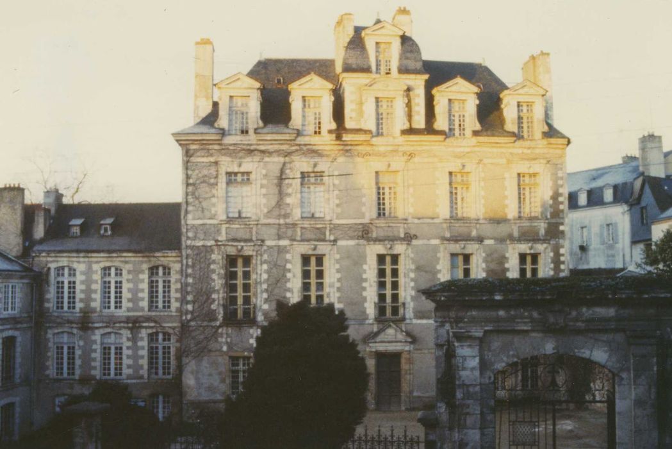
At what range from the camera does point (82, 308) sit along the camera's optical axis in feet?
92.9

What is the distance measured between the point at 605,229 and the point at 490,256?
916 inches

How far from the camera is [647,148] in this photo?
44812mm

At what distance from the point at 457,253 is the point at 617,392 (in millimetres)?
14865

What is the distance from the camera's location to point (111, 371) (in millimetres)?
28156

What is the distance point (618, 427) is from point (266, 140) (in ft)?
57.8

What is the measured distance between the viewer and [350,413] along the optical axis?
45.8 feet

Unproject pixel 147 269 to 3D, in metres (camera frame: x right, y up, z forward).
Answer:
(-7.75, -1.85, 28.34)

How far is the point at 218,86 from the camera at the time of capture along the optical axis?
26.7 m

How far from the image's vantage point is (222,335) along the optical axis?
85.5 feet

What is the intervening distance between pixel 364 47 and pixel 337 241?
26.1 feet

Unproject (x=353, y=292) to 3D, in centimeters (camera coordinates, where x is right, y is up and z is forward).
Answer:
(66, -261, 2644)

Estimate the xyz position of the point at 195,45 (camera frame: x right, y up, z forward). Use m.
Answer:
(-5.71, 7.28, 28.12)

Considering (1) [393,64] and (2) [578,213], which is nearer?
(1) [393,64]

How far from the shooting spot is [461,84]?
27.5 metres

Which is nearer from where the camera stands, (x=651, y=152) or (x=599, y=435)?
(x=599, y=435)

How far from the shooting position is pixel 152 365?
28.1m

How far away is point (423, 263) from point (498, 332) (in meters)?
14.4

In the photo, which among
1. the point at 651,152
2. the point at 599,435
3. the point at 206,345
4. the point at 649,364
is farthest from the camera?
the point at 651,152

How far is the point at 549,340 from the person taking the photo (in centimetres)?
1221

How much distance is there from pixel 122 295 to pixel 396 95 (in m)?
13.7

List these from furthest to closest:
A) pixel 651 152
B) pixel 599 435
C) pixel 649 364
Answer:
pixel 651 152
pixel 599 435
pixel 649 364

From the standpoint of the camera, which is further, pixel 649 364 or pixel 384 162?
pixel 384 162
